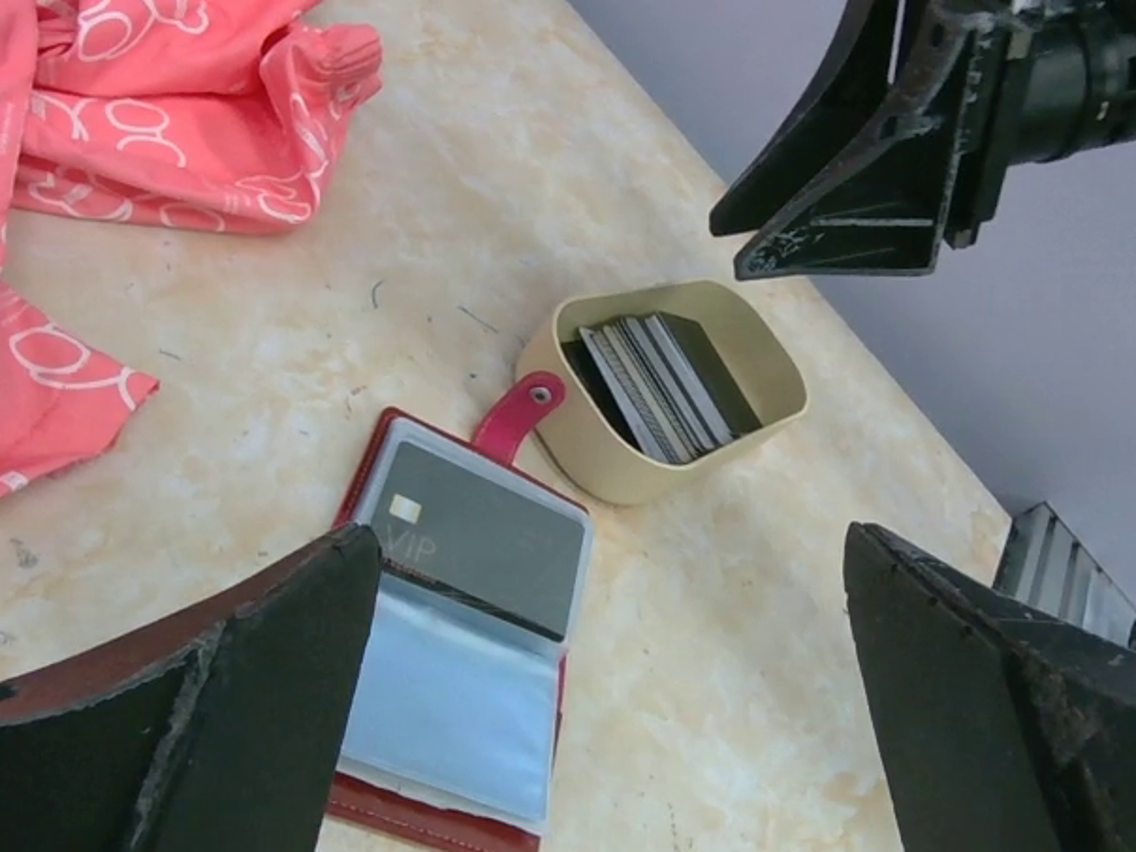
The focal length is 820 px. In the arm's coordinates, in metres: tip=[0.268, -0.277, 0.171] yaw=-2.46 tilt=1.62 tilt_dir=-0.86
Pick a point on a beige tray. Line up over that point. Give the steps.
Beige tray: at (602, 465)
Spot straight below the gripper: (326, 805)
Gap right in the picture ≈ 0.085 m
Gap up in the picture ≈ 0.163 m
Picture right, in the arm's axes = (cos(yaw), sin(yaw)) = (cos(-2.46), sin(-2.46)) = (-0.777, -0.630)
Picture up, in the arm's axes = (-sin(yaw), cos(yaw)) = (0.630, -0.777)
Move = gap right · picture right + gap up · picture up = 0.085 · (-0.777, -0.630) + 0.163 · (0.630, -0.777) = (0.037, -0.180) m
New position = tip + move = (0.268, -0.277) + (0.037, -0.180) = (0.305, -0.457) m
Length of the move = √(0.037² + (-0.180)²) = 0.184 m
Lined up to begin with (within 0.02 m)? 0.184 ≥ 0.02, so no
